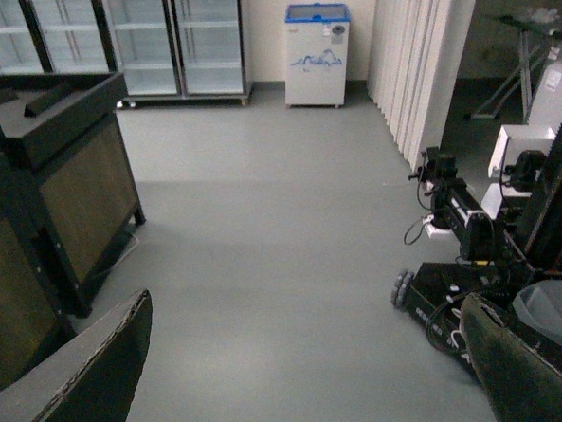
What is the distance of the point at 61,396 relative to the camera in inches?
2.48

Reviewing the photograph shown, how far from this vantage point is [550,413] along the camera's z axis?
72mm

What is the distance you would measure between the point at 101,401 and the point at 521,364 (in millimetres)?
88

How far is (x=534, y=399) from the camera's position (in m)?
0.075

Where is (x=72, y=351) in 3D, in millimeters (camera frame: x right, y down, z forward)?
(-41, 28, 73)

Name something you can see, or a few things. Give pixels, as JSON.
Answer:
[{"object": "small white freezer", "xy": [317, 53]}]

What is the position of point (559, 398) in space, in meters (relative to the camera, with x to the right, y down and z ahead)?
(0.052, 0.035, 0.070)

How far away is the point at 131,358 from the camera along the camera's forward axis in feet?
0.281

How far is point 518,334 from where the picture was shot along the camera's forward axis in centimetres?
8.1

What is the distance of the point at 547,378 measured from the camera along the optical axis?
0.072 meters

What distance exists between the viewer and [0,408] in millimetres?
60

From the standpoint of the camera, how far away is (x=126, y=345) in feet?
0.273
